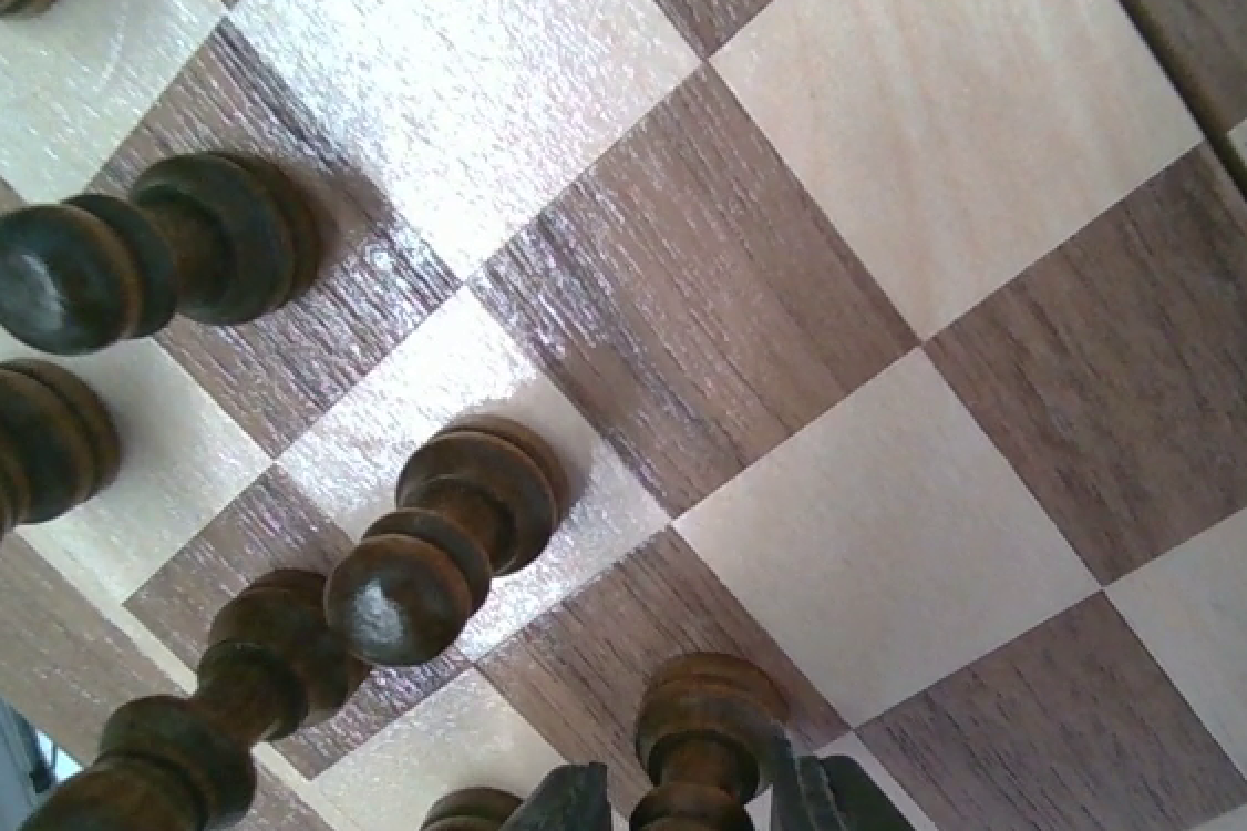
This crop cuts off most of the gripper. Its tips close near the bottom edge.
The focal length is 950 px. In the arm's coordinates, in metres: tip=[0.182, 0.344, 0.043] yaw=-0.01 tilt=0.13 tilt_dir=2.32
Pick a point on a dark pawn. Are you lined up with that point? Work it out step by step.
Dark pawn: at (96, 262)
Where the gripper would land: (710, 814)
Error right in the image: about -0.042 m
Error up in the image: about 0.057 m
Image right, in the arm's axes = (cos(yaw), sin(yaw)) = (cos(-0.01), sin(-0.01)) = (1.000, -0.010)
Image up, in the arm's axes = (-sin(yaw), cos(yaw)) = (0.010, 1.000)
Move = error right * image right + error up * image up = -0.042 * (1.000, -0.010) + 0.057 * (0.010, 1.000) = (-0.041, 0.057) m
Target = tip + move = (0.182, 0.344) + (-0.041, 0.057) = (0.141, 0.401) m
Distance to move = sqrt((-0.041)^2 + 0.057^2) = 0.070 m
Lined up (within 0.02 m)? 0.070 >= 0.02, so no
